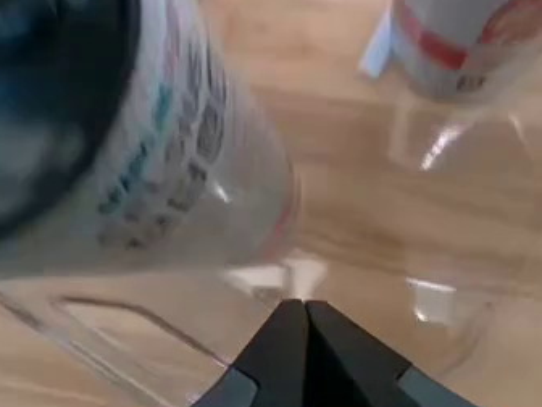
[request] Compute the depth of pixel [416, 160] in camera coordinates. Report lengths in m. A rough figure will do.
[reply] About 0.21 meters.
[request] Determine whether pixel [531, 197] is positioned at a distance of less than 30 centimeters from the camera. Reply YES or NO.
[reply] YES
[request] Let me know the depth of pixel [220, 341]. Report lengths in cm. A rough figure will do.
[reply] The depth is 21 centimeters.
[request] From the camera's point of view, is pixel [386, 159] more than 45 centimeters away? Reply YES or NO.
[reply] NO
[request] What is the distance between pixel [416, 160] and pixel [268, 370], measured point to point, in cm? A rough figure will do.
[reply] Roughly 15 centimeters in a straight line.
